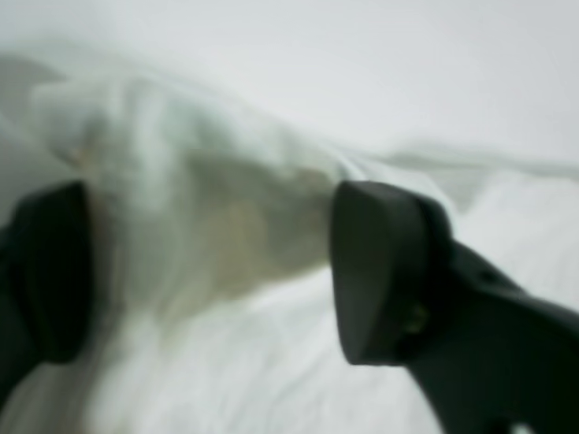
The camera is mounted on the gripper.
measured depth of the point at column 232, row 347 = 0.11 metres
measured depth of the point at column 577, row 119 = 0.20 metres
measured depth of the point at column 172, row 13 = 0.13 metres
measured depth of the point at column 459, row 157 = 0.17 metres
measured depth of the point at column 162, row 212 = 0.10 metres
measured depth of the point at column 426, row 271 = 0.08 metres
